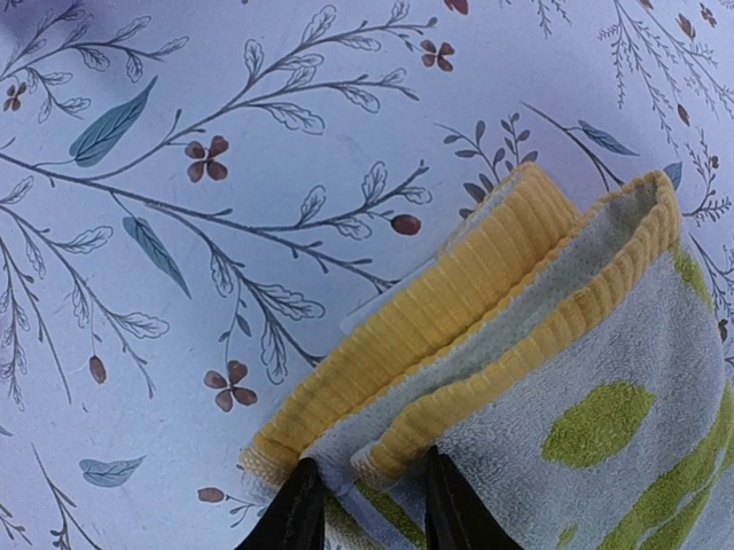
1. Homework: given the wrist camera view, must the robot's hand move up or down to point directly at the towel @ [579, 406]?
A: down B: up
B
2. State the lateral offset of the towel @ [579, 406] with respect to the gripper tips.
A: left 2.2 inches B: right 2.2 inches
B
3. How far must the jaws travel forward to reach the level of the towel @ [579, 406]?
0.2 inches.
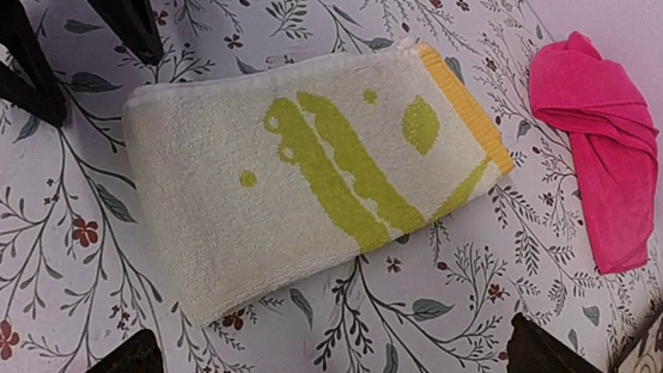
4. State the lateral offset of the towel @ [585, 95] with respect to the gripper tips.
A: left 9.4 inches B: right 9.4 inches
B
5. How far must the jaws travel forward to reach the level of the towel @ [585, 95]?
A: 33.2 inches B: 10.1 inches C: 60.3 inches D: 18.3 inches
B
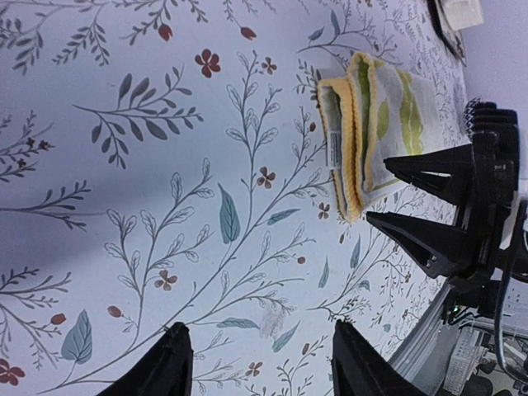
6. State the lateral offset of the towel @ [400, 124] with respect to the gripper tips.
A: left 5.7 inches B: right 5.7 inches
B
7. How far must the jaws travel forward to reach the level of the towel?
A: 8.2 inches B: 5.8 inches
A
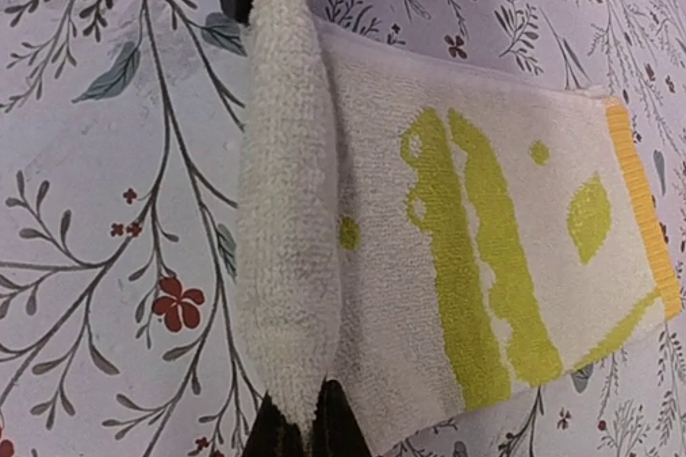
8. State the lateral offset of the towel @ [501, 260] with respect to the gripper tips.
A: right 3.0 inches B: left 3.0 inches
A
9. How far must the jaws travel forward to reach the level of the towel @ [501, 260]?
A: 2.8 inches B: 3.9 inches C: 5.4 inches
A
